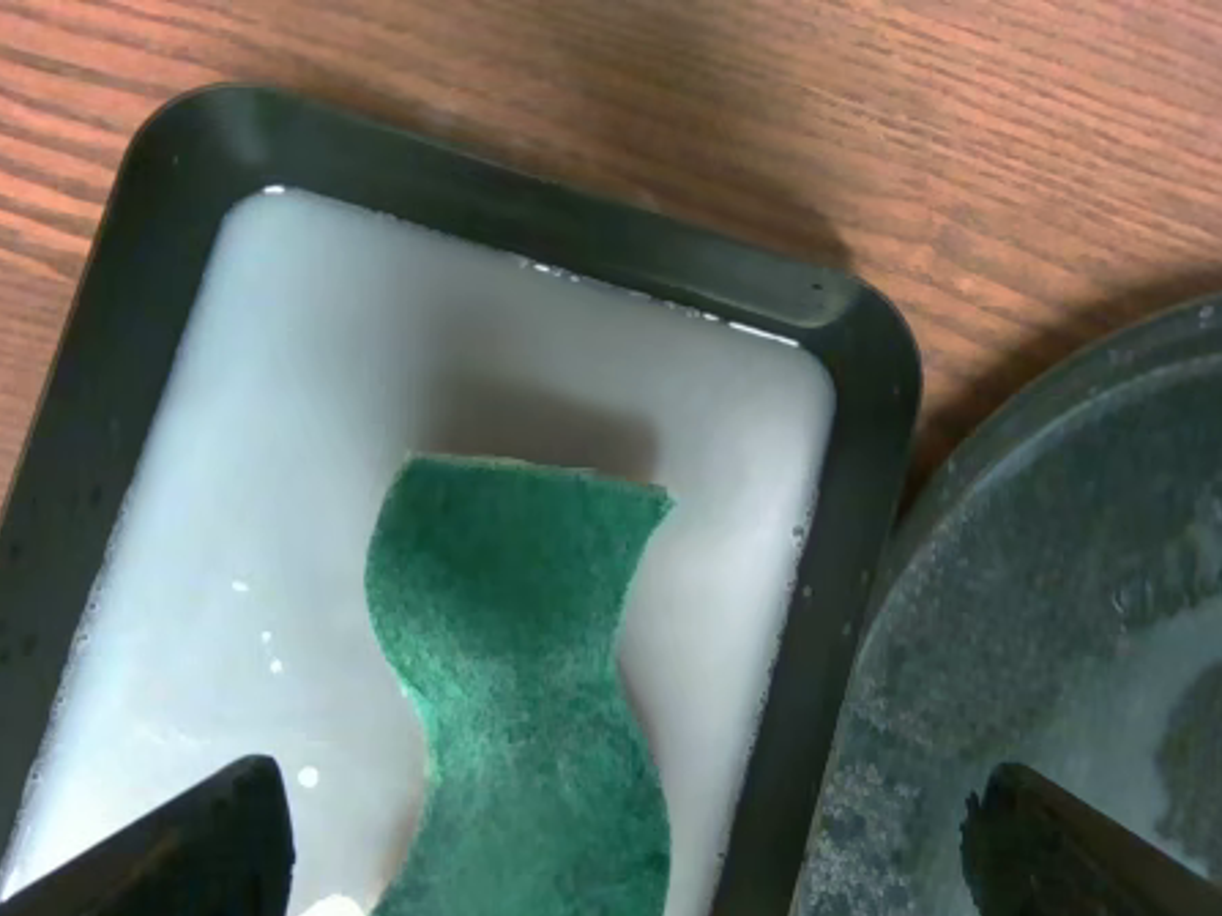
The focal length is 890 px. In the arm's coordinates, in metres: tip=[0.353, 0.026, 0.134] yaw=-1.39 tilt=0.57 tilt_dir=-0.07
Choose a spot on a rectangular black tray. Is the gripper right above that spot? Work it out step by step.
Rectangular black tray: pixel (239, 138)
Going straight down, the gripper lands at: (553, 684)
Gap right in the image: about -0.075 m
Gap up in the image: about 0.128 m
Image right, in the arm's axes = (cos(yaw), sin(yaw)) = (cos(-1.39), sin(-1.39)) = (0.180, -0.984)
Image up, in the arm's axes = (-sin(yaw), cos(yaw)) = (0.984, 0.180)
Move = gap right * image right + gap up * image up = -0.075 * (0.180, -0.984) + 0.128 * (0.984, 0.180) = (0.112, 0.097) m
Goal = tip + move = (0.353, 0.026) + (0.112, 0.097) = (0.465, 0.123) m
Distance to move = sqrt(0.112^2 + 0.097^2) = 0.148 m
Lined up (within 0.02 m)? 0.148 >= 0.02, so no
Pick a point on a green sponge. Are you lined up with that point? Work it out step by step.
Green sponge: pixel (507, 542)
Going straight down, the gripper lands at: (553, 684)
Gap right in the image: about -0.010 m
Gap up in the image: about 0.032 m
Image right, in the arm's axes = (cos(yaw), sin(yaw)) = (cos(-1.39), sin(-1.39)) = (0.180, -0.984)
Image up, in the arm's axes = (-sin(yaw), cos(yaw)) = (0.984, 0.180)
Move = gap right * image right + gap up * image up = -0.010 * (0.180, -0.984) + 0.032 * (0.984, 0.180) = (0.030, 0.016) m
Goal = tip + move = (0.353, 0.026) + (0.030, 0.016) = (0.383, 0.042) m
Distance to move = sqrt(0.030^2 + 0.016^2) = 0.034 m
Lined up (within 0.02 m)? 0.034 >= 0.02, so no
